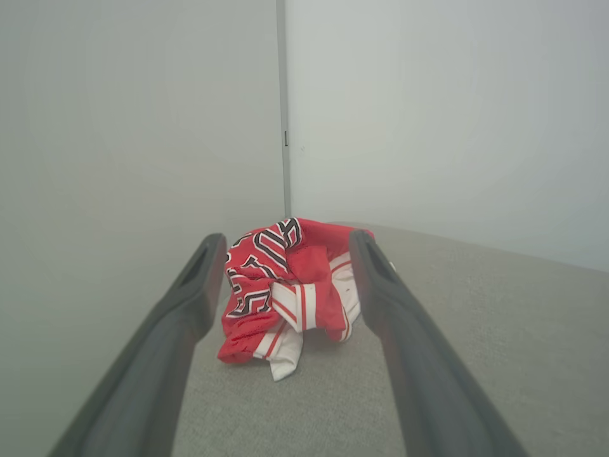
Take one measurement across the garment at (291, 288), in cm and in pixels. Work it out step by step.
Actual size ≈ 15.6 cm
Endpoints: (285, 376), (297, 218)
Size in pixels = √((297 − 285)² + (376 − 218)²) = 158 px
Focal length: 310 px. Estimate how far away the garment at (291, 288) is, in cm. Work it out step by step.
Distance from the camera = focal length × actual size / size in pixels = 310 × 15.6 / 158 = 30.6 cm
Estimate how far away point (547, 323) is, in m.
0.307
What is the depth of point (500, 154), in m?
0.568
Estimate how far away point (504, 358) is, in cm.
27.2
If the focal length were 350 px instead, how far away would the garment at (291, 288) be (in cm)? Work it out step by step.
Distance from the camera = focal length × actual size / size in pixels = 350 × 15.6 / 158 = 34.6 cm
